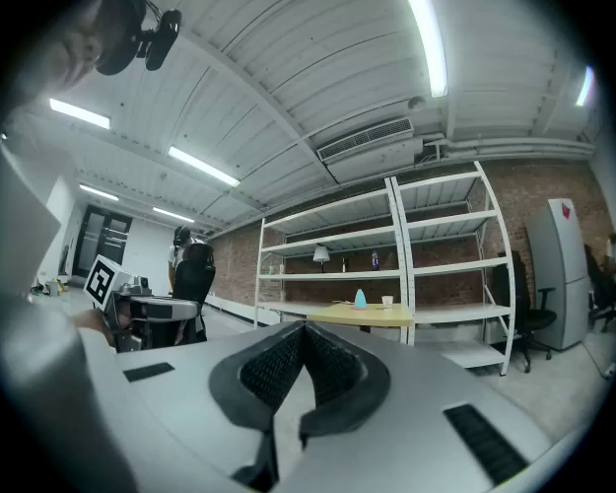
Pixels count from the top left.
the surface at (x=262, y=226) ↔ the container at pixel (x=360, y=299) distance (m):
1.98
